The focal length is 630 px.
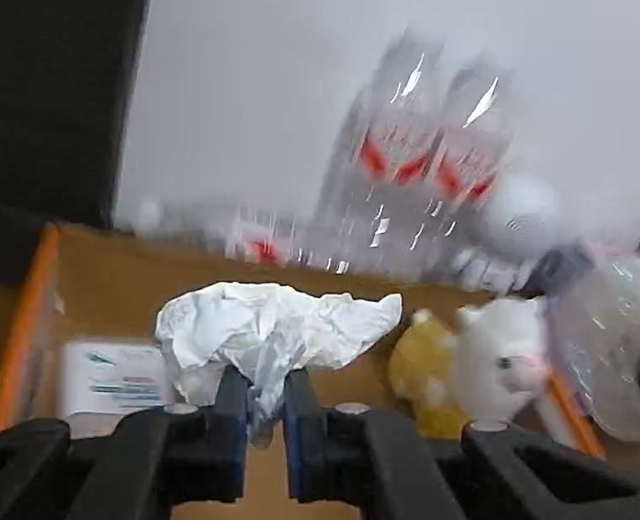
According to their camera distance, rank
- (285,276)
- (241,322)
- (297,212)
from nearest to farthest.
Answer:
(241,322) < (285,276) < (297,212)

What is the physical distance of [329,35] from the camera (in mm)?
467

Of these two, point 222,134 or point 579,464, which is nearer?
point 579,464

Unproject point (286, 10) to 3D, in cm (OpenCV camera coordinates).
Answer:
(-2.4, -18.9, 44.9)

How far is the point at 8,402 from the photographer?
9.93 inches

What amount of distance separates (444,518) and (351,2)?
0.45 meters

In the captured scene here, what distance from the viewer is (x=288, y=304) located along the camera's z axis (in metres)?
0.15

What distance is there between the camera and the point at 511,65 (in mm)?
506

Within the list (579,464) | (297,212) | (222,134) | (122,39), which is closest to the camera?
(579,464)

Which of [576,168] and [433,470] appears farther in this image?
[576,168]

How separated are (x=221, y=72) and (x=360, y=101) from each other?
111 mm

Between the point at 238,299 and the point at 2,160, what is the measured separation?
0.28m

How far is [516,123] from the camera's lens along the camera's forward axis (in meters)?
0.54

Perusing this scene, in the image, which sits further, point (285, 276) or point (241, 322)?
point (285, 276)

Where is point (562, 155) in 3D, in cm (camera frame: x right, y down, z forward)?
(23.5, -9.8, 56.7)

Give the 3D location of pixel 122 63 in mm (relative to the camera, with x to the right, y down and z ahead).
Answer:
(-113, -114, 337)

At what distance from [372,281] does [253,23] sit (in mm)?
213

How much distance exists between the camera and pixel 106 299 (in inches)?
15.61

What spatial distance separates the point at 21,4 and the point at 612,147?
53.5 centimetres

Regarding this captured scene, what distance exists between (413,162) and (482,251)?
0.394 feet

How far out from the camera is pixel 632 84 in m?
0.54

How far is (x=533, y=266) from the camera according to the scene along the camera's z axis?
0.64 metres

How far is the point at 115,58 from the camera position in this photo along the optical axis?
0.33 metres
